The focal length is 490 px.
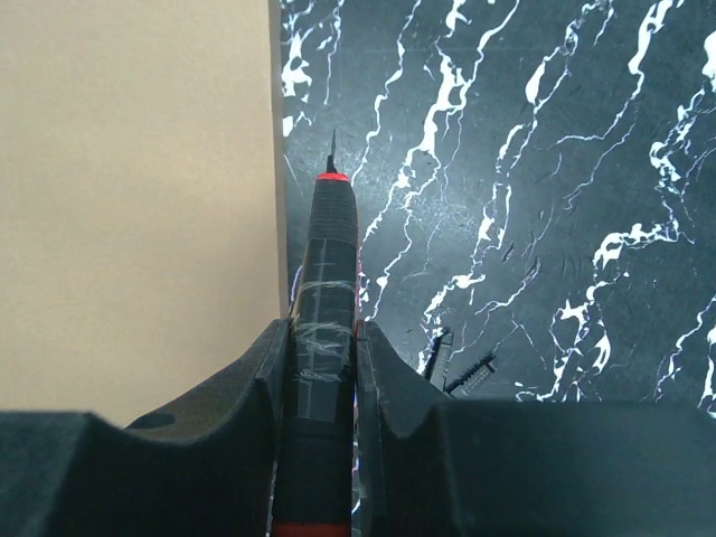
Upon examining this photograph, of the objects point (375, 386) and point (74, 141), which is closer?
point (375, 386)

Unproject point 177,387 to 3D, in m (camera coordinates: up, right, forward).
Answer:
(-0.066, -0.100, 0.266)

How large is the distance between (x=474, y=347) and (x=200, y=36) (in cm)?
25.8

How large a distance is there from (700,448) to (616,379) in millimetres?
370

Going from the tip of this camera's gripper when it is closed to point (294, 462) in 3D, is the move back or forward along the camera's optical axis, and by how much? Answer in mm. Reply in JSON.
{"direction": "back", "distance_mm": 35}

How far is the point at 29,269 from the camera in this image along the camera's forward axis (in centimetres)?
25.2

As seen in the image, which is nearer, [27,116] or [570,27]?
[27,116]

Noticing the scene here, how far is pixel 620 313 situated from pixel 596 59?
17.6cm

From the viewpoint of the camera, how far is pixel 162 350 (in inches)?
10.35

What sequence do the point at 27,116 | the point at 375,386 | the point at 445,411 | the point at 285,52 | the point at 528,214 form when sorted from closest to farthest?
1. the point at 445,411
2. the point at 375,386
3. the point at 27,116
4. the point at 285,52
5. the point at 528,214

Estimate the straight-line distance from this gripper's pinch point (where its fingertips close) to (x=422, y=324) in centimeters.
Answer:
19.9

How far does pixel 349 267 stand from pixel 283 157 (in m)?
0.193

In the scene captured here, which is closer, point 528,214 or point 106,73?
point 106,73

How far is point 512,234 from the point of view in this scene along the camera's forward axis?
33.6 centimetres

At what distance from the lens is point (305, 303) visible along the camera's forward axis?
0.137 meters

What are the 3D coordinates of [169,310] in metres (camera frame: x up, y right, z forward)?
(-0.023, -0.102, 0.261)

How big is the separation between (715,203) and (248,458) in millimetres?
386

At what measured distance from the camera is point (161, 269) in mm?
258

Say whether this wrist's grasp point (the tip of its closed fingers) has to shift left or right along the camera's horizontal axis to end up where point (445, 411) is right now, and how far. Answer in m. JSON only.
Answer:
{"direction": "right", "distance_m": 0.018}

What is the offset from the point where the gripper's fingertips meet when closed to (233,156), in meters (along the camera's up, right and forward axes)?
(0.078, -0.055, 0.106)

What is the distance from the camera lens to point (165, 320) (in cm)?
26.1

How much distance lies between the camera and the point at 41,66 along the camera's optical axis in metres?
0.242

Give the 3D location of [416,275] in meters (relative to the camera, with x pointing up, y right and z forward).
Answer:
(-0.005, 0.040, 0.334)

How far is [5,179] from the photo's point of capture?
0.808ft

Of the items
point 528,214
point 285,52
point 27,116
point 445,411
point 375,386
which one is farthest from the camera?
point 528,214

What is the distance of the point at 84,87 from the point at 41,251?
0.288 feet

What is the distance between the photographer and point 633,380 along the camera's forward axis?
1.169 feet
